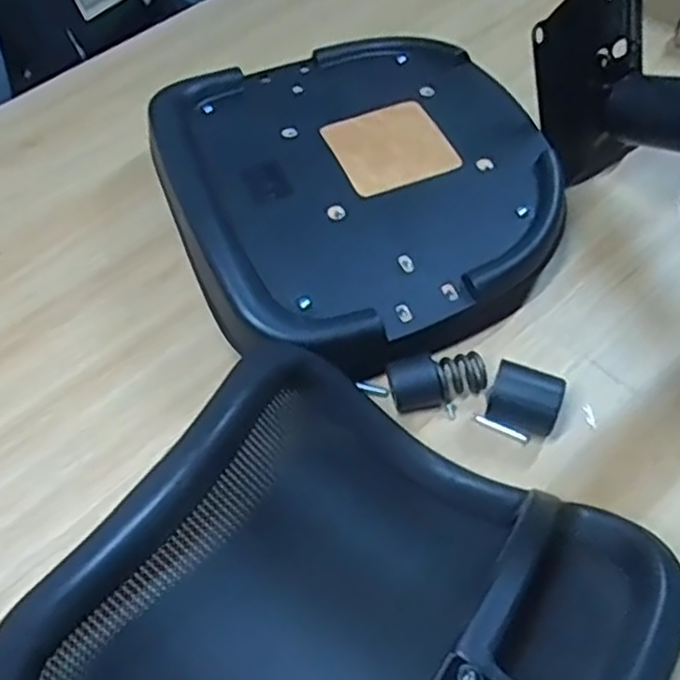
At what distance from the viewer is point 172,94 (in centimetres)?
85.3

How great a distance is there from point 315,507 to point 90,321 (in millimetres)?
317

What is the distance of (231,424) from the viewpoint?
542 millimetres

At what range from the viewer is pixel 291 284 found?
28.26 inches

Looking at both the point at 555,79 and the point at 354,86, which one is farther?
the point at 354,86

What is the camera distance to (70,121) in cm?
103.1

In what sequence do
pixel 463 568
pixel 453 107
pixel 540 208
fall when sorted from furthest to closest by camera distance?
pixel 453 107
pixel 540 208
pixel 463 568

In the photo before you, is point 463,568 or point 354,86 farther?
point 354,86

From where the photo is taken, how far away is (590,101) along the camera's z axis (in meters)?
0.807

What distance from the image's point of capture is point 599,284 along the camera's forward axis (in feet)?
2.590

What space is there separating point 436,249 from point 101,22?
79.9cm

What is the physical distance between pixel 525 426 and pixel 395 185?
290 millimetres

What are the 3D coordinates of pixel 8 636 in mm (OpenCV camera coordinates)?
(-219, 196, 481)

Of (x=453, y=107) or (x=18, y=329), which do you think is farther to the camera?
(x=453, y=107)

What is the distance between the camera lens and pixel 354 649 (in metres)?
0.693

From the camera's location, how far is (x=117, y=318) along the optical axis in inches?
31.07

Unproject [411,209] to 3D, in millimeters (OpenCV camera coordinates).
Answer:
(76, -139, 771)

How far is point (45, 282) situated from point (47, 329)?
2.43 inches

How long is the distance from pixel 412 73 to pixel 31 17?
65.3cm

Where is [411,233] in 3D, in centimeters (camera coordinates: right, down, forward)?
(7.4, -11.1, 75.5)

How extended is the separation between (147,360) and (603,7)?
0.605 m

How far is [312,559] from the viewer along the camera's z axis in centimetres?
71.5

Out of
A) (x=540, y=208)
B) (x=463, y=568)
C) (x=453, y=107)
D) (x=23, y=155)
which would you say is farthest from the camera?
(x=23, y=155)
